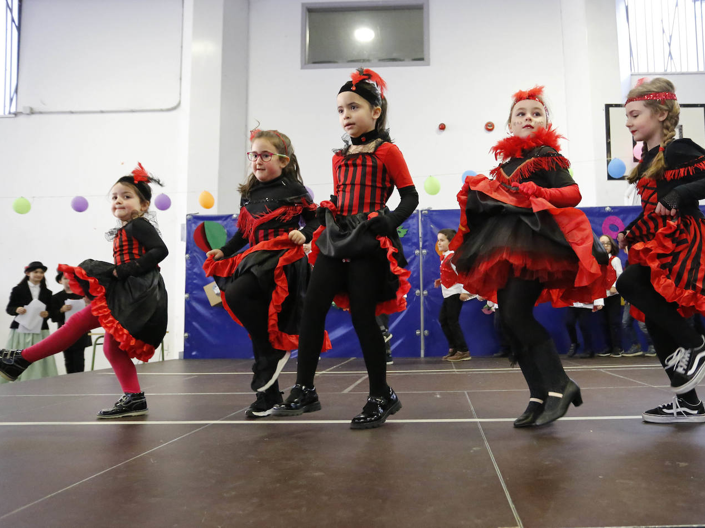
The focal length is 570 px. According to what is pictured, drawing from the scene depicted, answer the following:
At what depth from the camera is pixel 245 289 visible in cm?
249

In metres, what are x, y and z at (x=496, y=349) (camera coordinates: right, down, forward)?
(1.63, 0.97, 6.39)

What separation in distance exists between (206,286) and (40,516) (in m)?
5.79

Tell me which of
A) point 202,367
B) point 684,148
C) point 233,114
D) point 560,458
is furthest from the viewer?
point 233,114

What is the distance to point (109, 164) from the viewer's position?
8609 millimetres

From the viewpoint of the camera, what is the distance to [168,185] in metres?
8.42

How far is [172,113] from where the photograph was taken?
8503 millimetres

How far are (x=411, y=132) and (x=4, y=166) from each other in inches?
246

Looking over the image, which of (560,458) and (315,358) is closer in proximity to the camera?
(560,458)

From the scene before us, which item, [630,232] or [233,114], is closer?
[630,232]

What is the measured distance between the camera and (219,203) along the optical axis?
26.0ft

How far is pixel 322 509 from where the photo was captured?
3.83 ft

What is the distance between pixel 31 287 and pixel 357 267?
535 cm

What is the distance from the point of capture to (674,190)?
6.56ft

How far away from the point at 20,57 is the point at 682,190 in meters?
9.77

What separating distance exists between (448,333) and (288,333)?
369 cm

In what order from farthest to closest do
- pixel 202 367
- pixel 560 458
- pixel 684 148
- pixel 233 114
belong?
pixel 233 114, pixel 202 367, pixel 684 148, pixel 560 458

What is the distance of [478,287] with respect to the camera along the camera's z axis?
2.10 meters

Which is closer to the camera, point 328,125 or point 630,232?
point 630,232

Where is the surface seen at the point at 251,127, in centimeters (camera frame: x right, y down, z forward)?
(-155, -210, 874)

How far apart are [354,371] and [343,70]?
538 cm

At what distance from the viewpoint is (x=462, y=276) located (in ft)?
6.93

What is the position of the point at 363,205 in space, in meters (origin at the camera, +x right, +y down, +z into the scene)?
(0.04, -0.23, 2.26)
